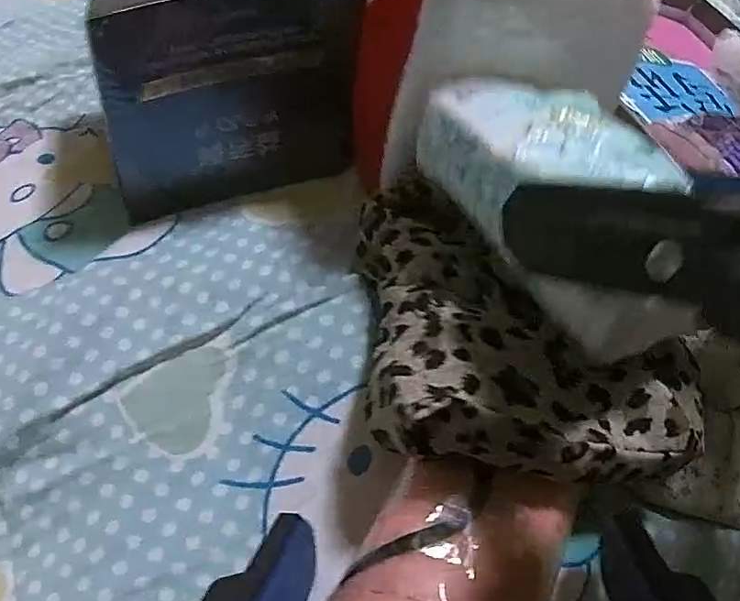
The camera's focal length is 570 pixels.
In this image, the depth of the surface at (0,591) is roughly 9.4 cm.
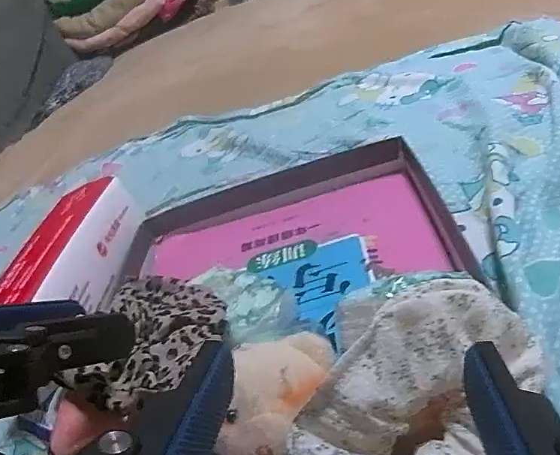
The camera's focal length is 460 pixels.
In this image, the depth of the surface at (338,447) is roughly 12.8 cm.
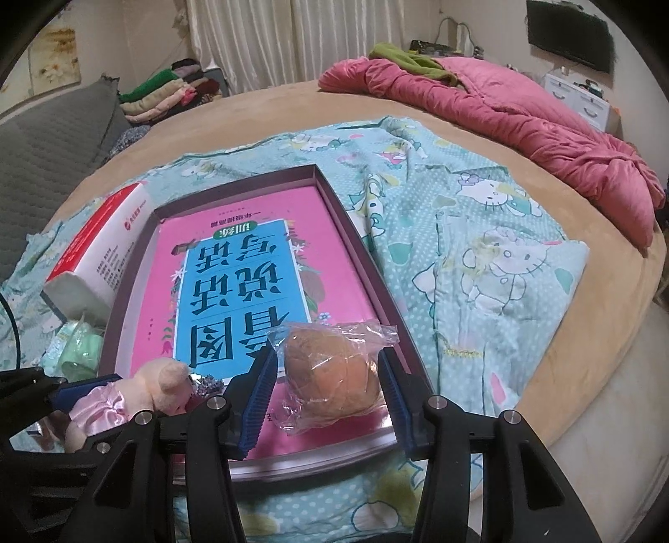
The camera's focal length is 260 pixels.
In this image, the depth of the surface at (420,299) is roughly 19.1 cm.
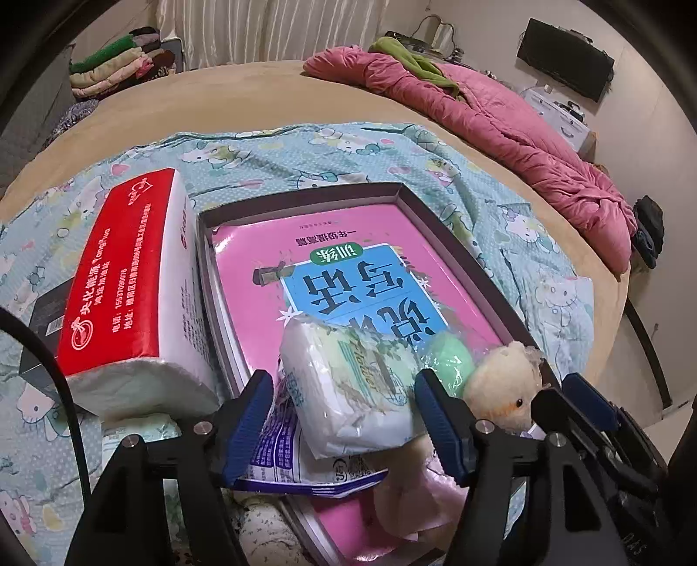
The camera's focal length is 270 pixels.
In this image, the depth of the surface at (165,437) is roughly 10.4 cm.
